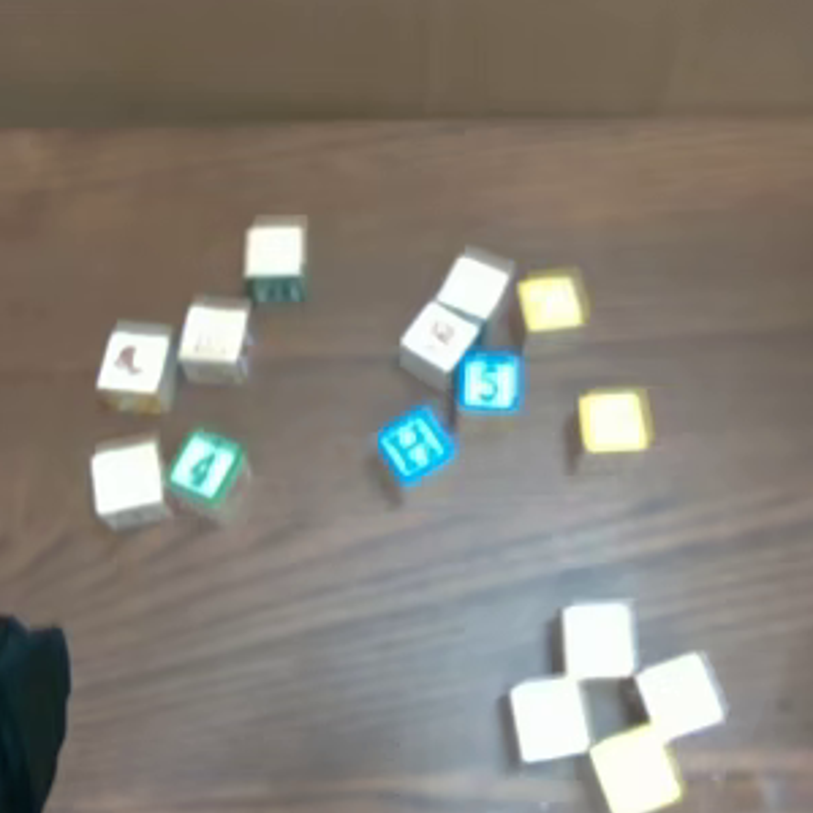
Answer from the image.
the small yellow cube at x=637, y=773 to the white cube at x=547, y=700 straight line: 4.7 cm.
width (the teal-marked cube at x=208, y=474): 3.5 cm.
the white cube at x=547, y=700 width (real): 3.2 cm.
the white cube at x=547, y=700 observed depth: 38.2 cm.
